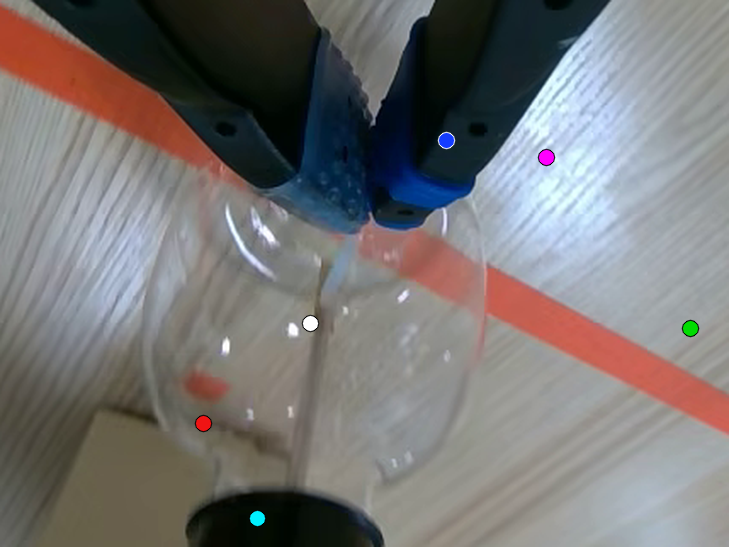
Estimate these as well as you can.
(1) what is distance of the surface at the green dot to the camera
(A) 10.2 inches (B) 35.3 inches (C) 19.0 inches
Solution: (A) 10.2 inches
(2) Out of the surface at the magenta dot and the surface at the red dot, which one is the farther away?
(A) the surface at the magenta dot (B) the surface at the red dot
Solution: (A) the surface at the magenta dot
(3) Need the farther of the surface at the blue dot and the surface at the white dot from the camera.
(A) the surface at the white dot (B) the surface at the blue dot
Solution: (A) the surface at the white dot
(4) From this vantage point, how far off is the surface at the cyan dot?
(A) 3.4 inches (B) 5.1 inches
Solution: (B) 5.1 inches
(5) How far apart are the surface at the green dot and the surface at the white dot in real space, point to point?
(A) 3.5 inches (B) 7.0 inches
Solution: (B) 7.0 inches
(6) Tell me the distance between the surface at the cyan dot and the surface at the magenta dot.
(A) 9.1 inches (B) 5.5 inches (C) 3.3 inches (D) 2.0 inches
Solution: (B) 5.5 inches
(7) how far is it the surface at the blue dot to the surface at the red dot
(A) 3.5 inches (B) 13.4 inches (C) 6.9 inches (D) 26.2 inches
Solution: (A) 3.5 inches
